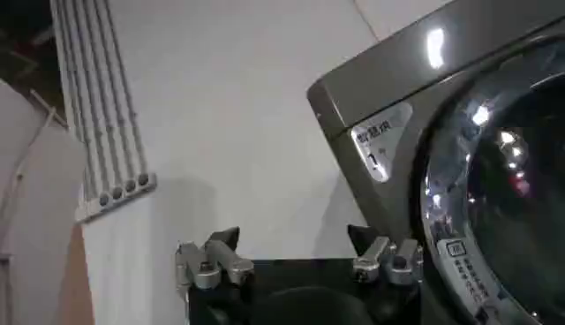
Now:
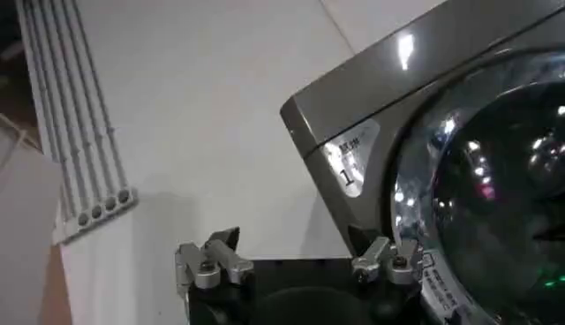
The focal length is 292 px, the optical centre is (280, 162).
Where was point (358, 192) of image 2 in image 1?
[386, 177]
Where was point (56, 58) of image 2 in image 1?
[84, 43]
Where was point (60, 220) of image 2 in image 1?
[82, 199]
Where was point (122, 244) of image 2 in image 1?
[140, 226]
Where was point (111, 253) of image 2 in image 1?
[129, 234]
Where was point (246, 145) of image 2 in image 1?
[266, 134]
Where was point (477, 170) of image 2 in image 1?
[511, 163]
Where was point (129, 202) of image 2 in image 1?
[148, 186]
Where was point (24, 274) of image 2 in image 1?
[49, 246]
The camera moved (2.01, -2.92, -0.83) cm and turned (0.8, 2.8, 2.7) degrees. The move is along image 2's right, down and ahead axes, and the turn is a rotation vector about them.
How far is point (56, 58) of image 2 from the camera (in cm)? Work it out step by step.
Match in image 1: (84, 43)
Lens distortion: small
With the camera's turn undone = (84, 43) rotated by (-0.8, -2.8, -2.7) degrees = (58, 54)
Parallax in y = 54 - 58 = -4 px, too small to triangulate
Estimated depth ≈ 209.4 cm
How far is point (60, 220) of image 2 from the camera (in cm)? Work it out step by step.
Match in image 1: (82, 199)
Lens distortion: small
With the camera's turn undone = (82, 199) rotated by (-0.8, -2.8, -2.7) degrees = (62, 215)
Parallax in y = 215 - 220 = -5 px, too small to triangulate
Estimated depth ≈ 168.6 cm
